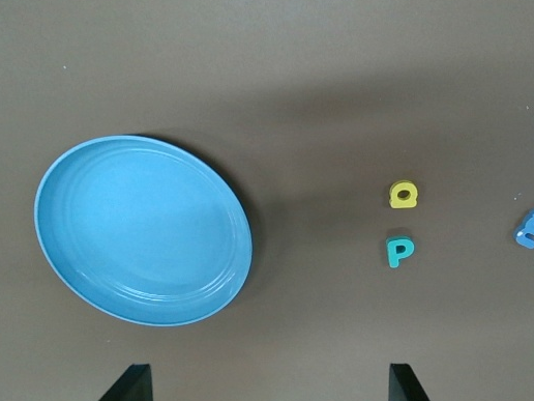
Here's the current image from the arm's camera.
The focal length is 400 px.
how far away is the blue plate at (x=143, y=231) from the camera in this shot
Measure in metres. 0.383 m
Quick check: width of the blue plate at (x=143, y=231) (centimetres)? 19.6 cm
